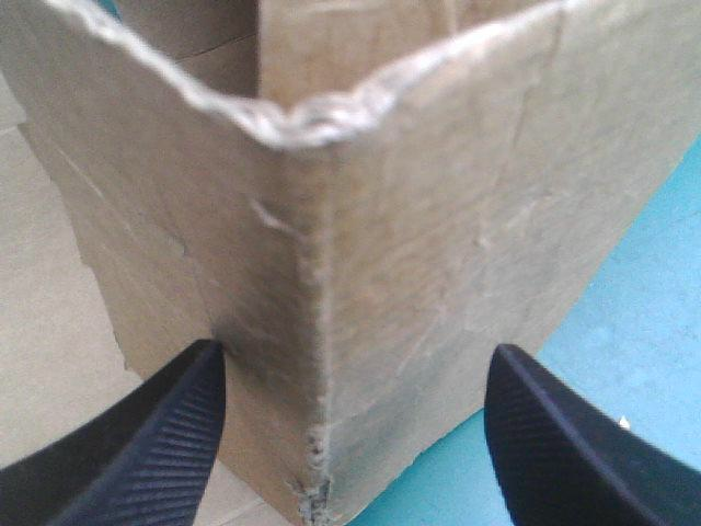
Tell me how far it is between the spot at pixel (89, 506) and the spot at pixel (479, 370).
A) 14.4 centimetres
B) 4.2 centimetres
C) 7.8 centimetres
A
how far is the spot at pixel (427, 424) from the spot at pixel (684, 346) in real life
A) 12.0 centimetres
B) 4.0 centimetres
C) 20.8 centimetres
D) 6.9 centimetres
A
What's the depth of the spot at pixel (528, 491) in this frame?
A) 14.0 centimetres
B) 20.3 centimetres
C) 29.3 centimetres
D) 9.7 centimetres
D
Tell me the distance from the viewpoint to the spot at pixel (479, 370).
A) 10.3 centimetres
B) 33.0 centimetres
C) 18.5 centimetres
C
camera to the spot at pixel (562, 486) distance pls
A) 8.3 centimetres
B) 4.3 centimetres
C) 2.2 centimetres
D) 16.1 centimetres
A
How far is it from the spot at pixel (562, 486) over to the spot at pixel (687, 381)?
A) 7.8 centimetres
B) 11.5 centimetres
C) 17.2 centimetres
C
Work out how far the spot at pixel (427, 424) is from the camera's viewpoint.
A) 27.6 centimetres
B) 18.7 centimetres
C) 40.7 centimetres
B
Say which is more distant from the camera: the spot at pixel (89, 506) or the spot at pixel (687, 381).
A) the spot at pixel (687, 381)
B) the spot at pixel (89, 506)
A
